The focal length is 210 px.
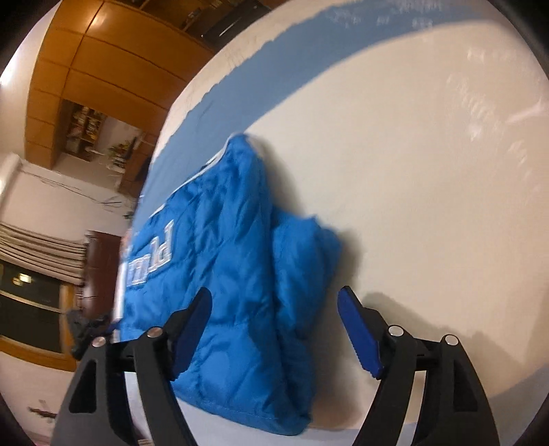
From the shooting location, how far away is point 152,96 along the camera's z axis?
1403 mm

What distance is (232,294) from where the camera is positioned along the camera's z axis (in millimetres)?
133

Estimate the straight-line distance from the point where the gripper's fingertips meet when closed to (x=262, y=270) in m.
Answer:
0.016

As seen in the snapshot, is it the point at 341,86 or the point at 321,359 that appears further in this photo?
the point at 341,86

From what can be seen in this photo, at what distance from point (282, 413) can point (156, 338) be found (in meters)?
0.082

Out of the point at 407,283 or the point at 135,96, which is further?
the point at 135,96

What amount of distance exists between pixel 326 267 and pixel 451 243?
82 mm

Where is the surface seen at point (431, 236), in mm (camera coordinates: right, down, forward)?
(95, 2, 101)

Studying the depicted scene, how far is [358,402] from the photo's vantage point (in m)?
0.099

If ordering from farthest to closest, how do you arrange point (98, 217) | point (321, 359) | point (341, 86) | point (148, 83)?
point (98, 217)
point (148, 83)
point (341, 86)
point (321, 359)

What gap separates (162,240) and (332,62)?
309 mm

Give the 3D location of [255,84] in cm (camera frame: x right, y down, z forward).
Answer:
(-3.0, -24.9, 28.9)

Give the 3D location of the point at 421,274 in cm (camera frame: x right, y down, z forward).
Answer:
(8.7, 2.4, 10.1)

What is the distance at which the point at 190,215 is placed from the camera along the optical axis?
205 millimetres

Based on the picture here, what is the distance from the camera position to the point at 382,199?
5.03 inches

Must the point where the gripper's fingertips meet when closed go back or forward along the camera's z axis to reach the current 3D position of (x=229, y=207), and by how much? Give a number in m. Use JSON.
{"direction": "forward", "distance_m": 0.039}

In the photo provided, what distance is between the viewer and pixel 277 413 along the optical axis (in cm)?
8.5

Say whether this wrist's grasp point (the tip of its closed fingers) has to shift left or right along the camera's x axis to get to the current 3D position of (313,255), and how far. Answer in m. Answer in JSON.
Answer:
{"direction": "right", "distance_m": 0.022}

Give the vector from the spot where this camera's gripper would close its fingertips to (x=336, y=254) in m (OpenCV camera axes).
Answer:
(0.039, -0.023, 0.001)

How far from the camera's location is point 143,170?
2.135 meters

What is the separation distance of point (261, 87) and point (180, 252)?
0.889 ft

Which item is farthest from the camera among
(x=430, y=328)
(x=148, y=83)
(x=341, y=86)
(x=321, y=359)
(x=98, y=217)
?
(x=98, y=217)

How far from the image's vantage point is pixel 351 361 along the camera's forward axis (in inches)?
4.46

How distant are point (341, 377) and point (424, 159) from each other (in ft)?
0.521

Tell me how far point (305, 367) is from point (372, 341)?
6.0 centimetres

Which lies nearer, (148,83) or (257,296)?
(257,296)

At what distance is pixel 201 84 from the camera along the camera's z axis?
564 millimetres
